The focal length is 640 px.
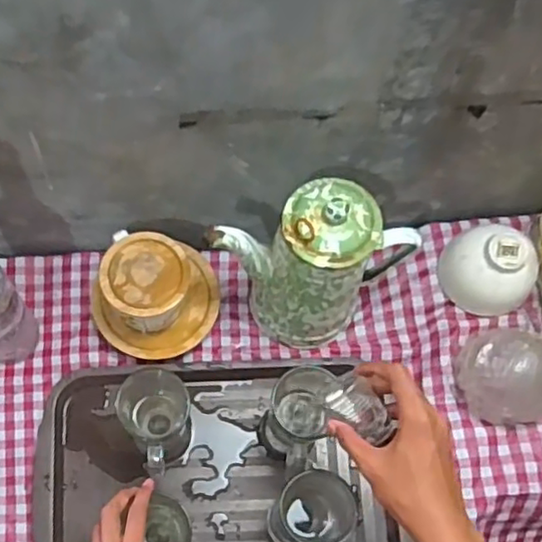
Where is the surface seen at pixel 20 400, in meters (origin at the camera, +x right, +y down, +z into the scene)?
(-0.313, 0.159, 0.756)

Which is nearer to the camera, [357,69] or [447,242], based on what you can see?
[357,69]

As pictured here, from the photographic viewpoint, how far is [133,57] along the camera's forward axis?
23.09 inches

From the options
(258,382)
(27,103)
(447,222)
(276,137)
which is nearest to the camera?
(27,103)

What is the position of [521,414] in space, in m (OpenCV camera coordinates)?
(0.278, 0.167, 0.751)

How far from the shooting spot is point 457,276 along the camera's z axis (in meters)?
0.822

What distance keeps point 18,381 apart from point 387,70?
52.7cm

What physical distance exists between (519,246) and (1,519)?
680 millimetres

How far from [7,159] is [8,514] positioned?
1.312 feet

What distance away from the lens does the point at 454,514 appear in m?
0.481

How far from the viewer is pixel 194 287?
0.804 m

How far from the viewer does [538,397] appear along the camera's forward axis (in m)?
0.745

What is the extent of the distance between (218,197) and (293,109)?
165mm

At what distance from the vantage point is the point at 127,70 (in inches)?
23.48

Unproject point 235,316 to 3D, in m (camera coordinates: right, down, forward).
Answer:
(-0.047, 0.061, 0.831)

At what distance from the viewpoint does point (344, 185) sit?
691mm

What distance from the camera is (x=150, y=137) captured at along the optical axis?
0.674 m

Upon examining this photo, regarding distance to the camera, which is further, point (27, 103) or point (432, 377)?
point (432, 377)

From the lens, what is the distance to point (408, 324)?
2.724 ft

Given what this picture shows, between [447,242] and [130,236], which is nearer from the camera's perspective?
[130,236]

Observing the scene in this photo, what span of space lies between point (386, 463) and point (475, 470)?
0.908ft

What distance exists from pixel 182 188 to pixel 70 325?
0.223 meters

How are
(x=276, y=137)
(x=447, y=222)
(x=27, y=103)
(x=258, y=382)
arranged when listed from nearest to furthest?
(x=27, y=103)
(x=276, y=137)
(x=258, y=382)
(x=447, y=222)
